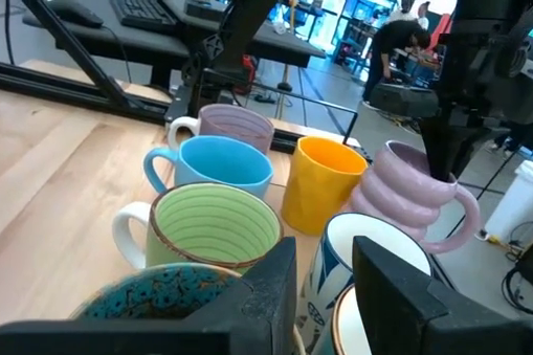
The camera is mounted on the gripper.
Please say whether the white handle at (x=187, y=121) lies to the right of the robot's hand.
No
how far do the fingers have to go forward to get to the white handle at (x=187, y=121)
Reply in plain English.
Around 289mm to go.
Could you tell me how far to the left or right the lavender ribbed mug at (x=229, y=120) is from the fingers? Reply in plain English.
My estimate is 91mm to the left.
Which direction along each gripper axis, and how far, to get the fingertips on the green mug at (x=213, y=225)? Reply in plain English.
The gripper should go 76mm to the left, 63mm down and 143mm forward.
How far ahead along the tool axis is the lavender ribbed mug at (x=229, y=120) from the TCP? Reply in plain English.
Around 313mm forward.
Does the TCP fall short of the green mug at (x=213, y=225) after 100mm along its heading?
Yes
